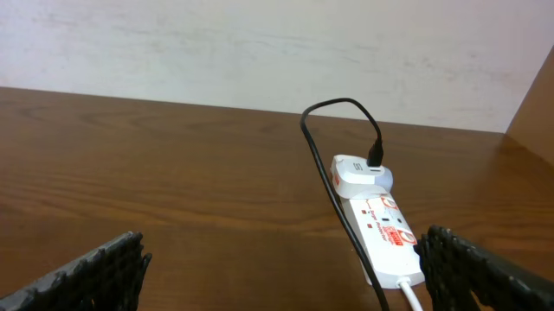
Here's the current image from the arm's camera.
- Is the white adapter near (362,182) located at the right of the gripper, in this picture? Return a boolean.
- True
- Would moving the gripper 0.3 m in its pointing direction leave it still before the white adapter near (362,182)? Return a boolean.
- False
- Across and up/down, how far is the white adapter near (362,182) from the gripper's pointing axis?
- Right 0.105 m / down 0.102 m
